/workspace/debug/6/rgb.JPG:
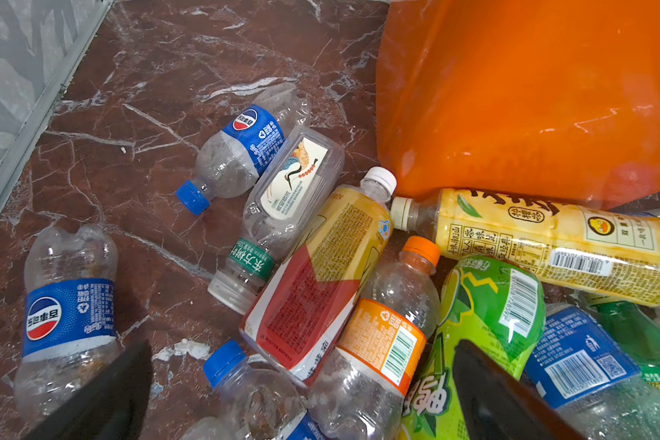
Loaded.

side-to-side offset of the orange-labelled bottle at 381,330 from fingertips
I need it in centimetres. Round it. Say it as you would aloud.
six centimetres right
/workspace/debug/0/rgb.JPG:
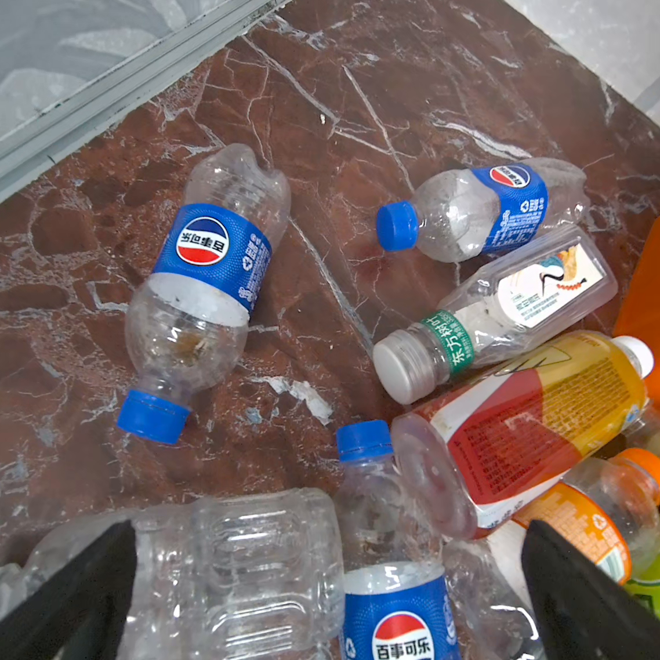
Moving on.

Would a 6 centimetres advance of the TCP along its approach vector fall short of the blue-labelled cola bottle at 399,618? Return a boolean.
false
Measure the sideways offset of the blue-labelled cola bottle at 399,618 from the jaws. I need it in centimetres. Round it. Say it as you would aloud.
three centimetres right
